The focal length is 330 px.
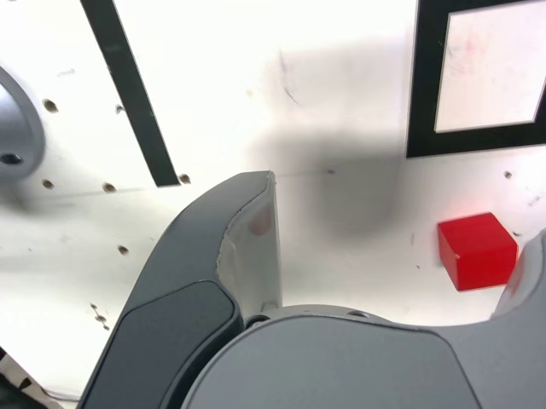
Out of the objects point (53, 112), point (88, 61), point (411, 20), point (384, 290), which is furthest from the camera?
point (384, 290)

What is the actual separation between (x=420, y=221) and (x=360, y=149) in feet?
0.272

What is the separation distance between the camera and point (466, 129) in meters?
0.221

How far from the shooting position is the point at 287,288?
31.8 centimetres

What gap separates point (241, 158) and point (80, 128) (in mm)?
118

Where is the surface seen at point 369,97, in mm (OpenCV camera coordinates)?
(64, -69, 213)

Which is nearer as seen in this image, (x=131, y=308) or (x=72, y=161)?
(x=131, y=308)

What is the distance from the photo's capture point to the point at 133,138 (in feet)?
0.788

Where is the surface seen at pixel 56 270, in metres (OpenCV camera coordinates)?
(-0.212, 0.065, 0.327)

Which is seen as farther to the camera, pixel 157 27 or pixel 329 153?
pixel 329 153

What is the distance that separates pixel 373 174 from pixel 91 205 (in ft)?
0.751

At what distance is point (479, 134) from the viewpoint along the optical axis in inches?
8.74

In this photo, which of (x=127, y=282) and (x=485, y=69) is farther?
(x=127, y=282)

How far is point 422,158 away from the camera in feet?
0.771

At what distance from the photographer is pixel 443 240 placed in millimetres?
258

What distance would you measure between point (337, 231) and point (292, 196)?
0.051 meters

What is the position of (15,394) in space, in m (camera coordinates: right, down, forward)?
(-0.924, 0.687, 1.201)

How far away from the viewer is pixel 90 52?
0.683ft

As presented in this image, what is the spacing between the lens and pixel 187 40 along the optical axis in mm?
201

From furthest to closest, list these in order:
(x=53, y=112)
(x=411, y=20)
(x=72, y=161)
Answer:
(x=72, y=161), (x=53, y=112), (x=411, y=20)

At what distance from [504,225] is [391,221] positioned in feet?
0.293

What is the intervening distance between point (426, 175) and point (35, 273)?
37.3cm

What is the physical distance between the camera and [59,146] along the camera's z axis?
248 millimetres
